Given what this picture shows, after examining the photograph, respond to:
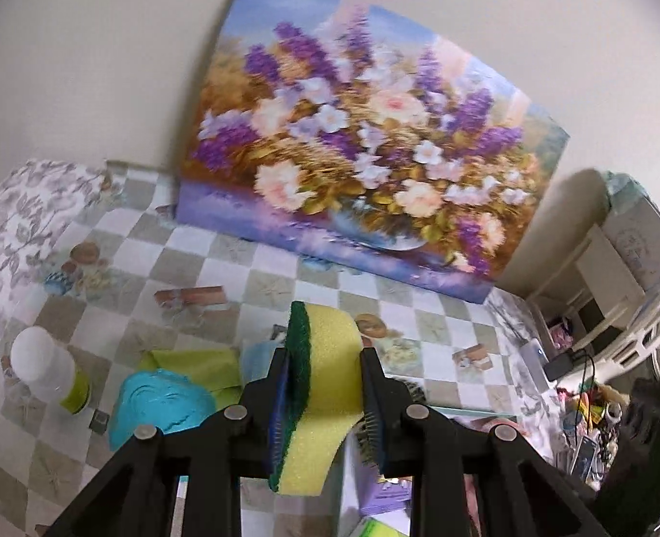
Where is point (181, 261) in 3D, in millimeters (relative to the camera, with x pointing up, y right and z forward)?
(12, -203, 373)

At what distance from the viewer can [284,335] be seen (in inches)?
14.05

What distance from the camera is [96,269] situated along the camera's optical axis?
0.309 meters

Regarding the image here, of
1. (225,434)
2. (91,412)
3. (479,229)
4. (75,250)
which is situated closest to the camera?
(225,434)

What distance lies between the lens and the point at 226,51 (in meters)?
0.298

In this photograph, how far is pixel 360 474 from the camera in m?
0.267

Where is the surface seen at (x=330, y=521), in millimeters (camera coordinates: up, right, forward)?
(-258, 3, 223)

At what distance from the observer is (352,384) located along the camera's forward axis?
0.112m

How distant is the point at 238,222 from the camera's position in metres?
0.426

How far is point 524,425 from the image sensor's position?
1.256 ft

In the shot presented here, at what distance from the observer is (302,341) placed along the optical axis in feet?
0.400

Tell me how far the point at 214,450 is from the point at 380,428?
0.048 meters

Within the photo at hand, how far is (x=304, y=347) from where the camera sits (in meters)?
0.119

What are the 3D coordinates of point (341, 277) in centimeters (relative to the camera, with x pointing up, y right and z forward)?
(-1.4, 1.8, 46.0)

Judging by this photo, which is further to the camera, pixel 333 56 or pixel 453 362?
pixel 453 362

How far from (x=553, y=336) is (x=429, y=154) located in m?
0.651

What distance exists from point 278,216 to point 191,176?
0.143 meters

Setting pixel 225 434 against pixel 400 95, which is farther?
pixel 400 95

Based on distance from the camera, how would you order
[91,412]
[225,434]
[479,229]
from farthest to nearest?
[479,229], [91,412], [225,434]

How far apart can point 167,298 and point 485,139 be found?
1.662 feet

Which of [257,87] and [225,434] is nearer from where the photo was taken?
[225,434]

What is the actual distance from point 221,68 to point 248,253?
0.272 meters

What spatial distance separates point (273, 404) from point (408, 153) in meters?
0.395
